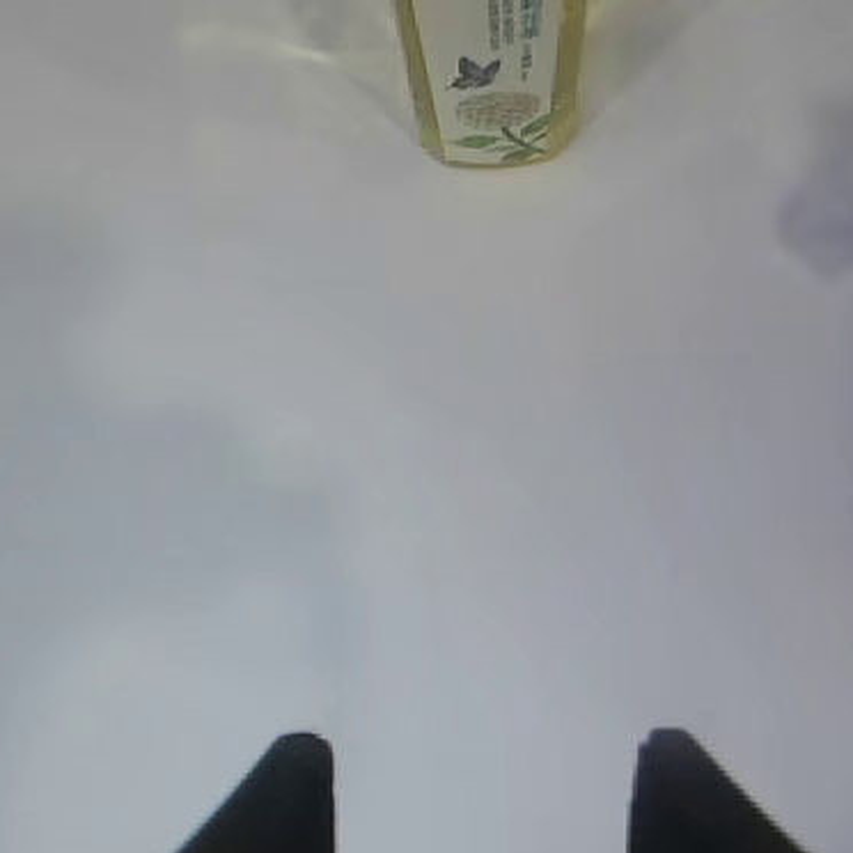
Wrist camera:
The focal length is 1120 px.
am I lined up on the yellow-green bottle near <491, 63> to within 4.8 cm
no
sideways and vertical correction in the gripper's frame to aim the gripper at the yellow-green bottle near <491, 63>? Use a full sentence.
To line the gripper up with the yellow-green bottle near <491, 63> in its own frame, it should move 0.6 cm right and 7.7 cm up.
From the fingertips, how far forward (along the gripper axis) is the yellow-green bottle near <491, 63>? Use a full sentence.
Projected onto the approach axis, the distance from the fingertips to the yellow-green bottle near <491, 63> comes to 27.9 cm.
